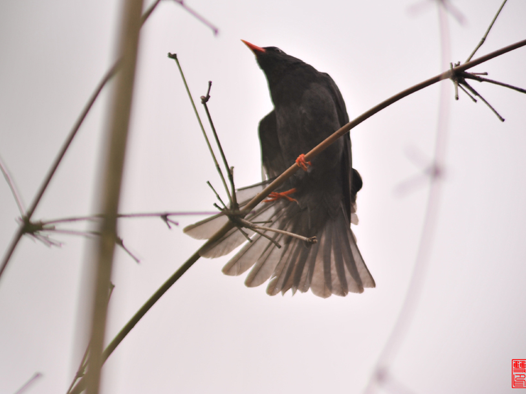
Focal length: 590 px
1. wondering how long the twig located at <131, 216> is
5.5 inches
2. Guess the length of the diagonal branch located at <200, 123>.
5.2 inches
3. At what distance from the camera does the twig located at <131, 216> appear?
17.8 inches
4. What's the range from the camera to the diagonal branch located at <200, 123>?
20.0 inches
